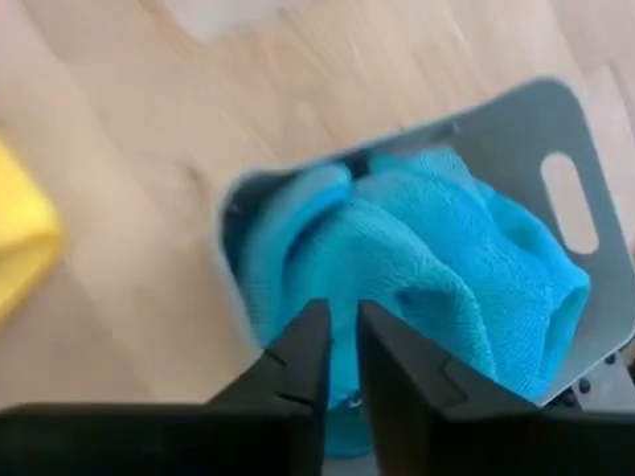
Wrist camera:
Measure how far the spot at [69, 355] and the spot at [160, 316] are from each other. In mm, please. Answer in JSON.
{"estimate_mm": 42}
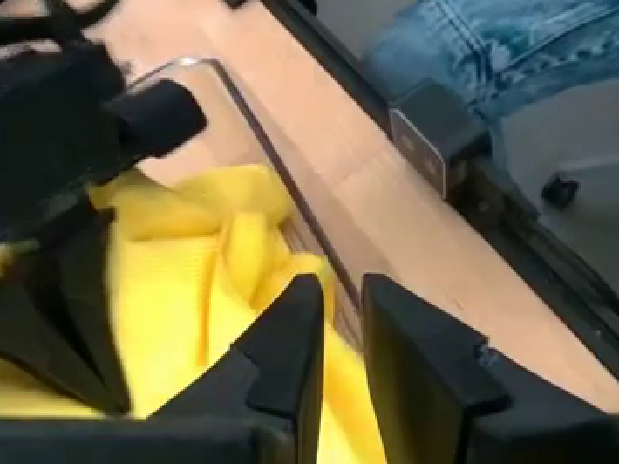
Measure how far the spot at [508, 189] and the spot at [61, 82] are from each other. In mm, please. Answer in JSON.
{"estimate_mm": 188}
